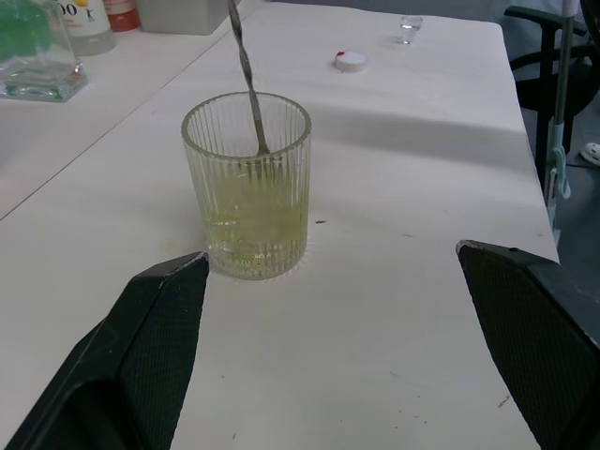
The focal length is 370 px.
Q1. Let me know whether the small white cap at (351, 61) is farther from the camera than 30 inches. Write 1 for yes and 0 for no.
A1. 0

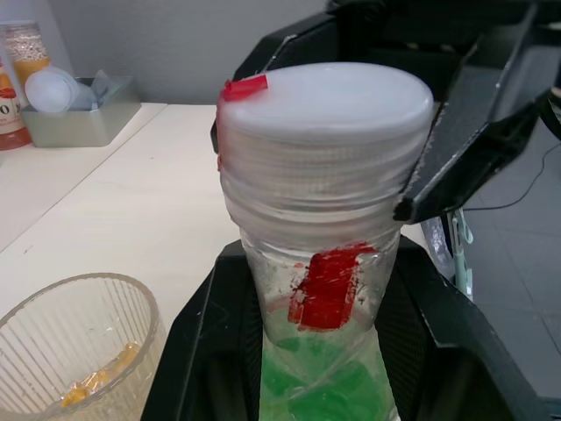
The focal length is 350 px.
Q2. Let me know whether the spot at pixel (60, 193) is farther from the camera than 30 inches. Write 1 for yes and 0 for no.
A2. 0

